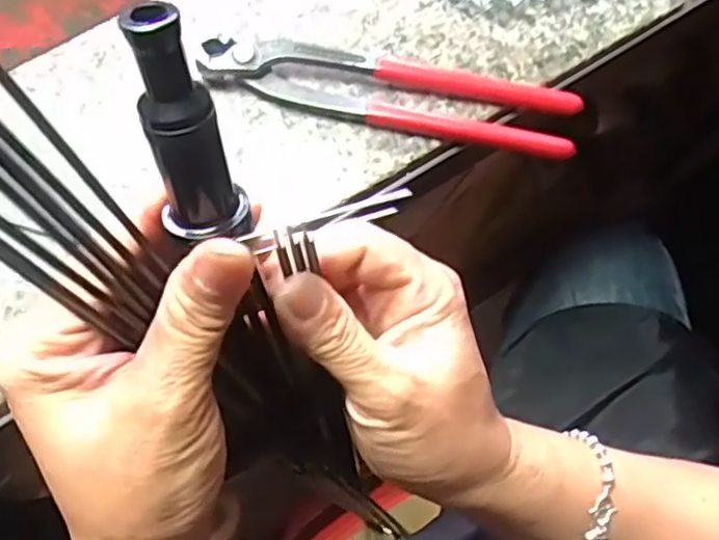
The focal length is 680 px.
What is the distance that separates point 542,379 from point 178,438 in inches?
14.72

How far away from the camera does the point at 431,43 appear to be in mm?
376

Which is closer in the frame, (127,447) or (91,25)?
(127,447)

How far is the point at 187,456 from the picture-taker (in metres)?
0.191

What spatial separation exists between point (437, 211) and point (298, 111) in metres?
0.734

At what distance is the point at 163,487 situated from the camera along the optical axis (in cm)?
18.8

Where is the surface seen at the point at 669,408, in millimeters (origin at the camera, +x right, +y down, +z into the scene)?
(225, 101, 496)

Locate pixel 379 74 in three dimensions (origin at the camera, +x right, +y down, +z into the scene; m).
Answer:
(0.011, -0.105, 0.366)

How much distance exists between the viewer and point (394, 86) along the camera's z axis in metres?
0.369

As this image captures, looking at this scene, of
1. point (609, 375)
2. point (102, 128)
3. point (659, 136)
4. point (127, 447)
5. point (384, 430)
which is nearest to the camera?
point (127, 447)

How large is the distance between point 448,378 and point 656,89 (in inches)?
41.99

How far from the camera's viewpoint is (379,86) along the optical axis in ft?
1.201

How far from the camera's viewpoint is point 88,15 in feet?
1.224

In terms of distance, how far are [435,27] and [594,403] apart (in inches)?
11.11

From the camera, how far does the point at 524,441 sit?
26.1 cm

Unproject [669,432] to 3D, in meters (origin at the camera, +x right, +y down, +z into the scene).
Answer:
(0.223, 0.117, 0.490)

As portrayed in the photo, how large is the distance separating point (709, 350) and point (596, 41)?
2.957ft

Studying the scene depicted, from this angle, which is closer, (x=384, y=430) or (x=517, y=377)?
(x=384, y=430)

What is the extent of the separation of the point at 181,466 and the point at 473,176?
0.951 metres

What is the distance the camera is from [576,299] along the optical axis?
0.537 meters

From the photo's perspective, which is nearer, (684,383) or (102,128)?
(102,128)

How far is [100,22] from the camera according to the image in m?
0.377

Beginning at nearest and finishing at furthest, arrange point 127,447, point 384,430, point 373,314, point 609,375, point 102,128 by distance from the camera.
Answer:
point 127,447 < point 384,430 < point 373,314 < point 102,128 < point 609,375
